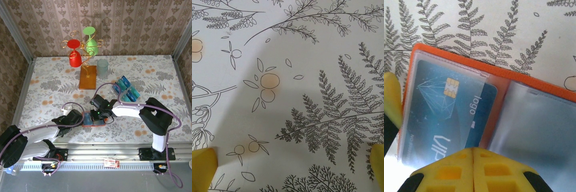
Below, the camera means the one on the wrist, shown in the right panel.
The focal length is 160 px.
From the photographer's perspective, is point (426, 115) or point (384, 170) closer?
point (426, 115)

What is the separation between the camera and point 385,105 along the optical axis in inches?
3.69

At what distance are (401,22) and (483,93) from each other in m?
0.089

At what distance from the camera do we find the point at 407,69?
12.6 centimetres

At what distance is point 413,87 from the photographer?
0.390 feet

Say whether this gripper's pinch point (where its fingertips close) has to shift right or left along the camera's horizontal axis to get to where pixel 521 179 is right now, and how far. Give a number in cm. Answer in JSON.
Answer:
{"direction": "right", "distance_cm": 1.9}

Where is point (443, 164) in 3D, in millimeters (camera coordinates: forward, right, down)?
(70, -17, 31)

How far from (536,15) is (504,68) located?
0.032 metres

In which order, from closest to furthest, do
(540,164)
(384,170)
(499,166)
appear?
1. (499,166)
2. (540,164)
3. (384,170)

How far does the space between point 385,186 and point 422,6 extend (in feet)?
0.606

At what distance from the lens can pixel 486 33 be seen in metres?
0.095

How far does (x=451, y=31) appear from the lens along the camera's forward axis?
0.105 meters

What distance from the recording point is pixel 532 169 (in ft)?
0.218

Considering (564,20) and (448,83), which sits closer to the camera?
(564,20)

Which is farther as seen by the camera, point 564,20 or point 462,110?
point 462,110

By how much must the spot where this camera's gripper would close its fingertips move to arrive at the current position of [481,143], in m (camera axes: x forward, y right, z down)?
(0.014, 0.005, -0.003)

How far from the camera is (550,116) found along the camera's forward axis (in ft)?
0.286

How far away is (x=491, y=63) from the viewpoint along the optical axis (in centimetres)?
9.7

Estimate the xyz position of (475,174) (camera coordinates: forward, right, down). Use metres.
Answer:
(0.062, -0.002, 0.031)

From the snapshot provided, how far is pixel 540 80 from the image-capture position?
8.7 centimetres

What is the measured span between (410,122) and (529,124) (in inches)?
3.58

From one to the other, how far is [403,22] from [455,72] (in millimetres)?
64

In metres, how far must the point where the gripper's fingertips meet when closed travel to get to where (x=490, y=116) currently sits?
0.026

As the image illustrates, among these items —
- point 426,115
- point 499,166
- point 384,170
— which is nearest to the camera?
point 499,166

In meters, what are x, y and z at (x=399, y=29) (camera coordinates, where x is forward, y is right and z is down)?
(0.122, -0.065, -0.054)

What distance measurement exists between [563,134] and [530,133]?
0.017 meters

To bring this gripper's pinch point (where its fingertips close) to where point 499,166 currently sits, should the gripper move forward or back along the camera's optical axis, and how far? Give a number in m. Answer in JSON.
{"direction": "back", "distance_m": 0.021}
